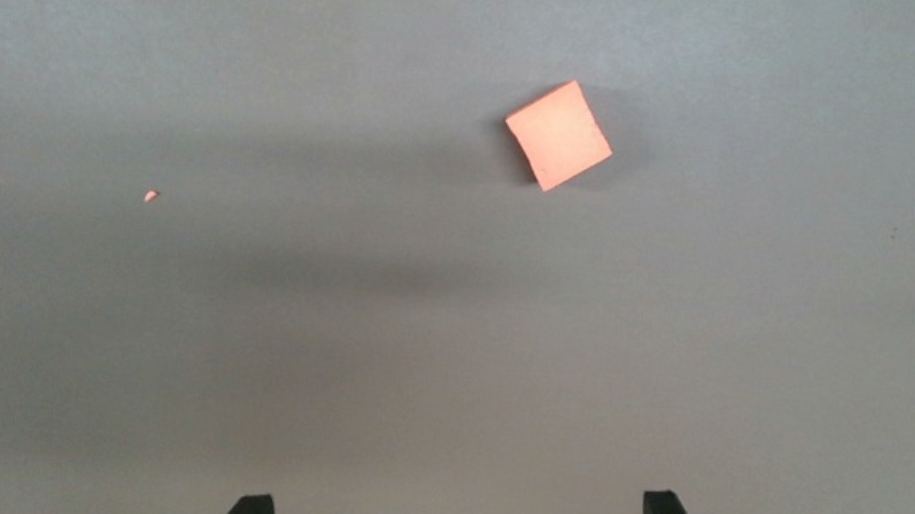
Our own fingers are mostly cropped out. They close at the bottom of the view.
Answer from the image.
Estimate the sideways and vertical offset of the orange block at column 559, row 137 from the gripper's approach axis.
0.060 meters to the right and 0.129 meters up

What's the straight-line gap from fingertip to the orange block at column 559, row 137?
0.379 meters

